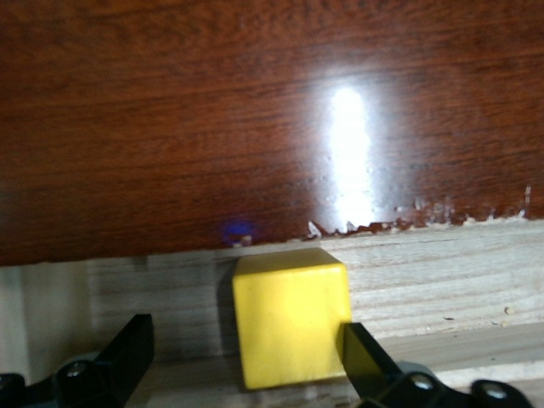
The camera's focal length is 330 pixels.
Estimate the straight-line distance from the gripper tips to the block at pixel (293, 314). I estimate 1.2 in.
